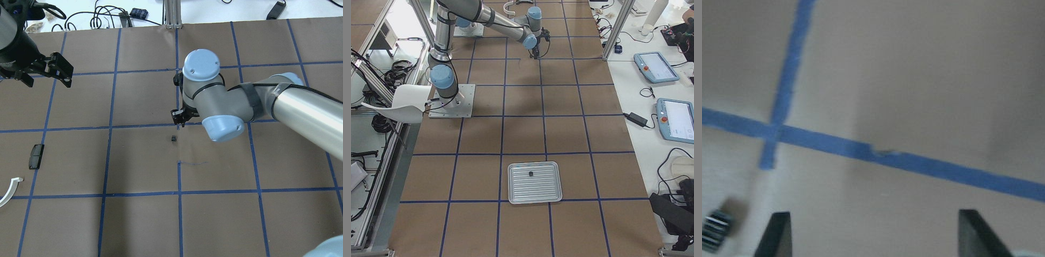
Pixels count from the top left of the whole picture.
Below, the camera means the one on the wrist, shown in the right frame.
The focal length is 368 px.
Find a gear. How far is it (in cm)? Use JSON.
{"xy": [715, 229], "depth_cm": 20.8}
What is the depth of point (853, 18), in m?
0.200
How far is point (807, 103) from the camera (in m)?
0.205
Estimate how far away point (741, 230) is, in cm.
21.3
